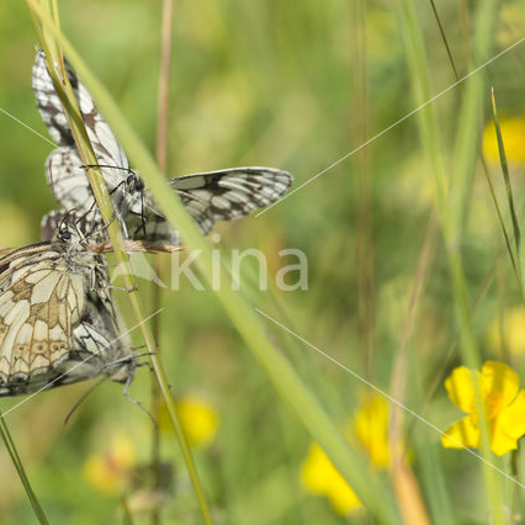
Seen from the camera, the thin grass stalk at (236, 303) lies at a depth of 13 centimeters.
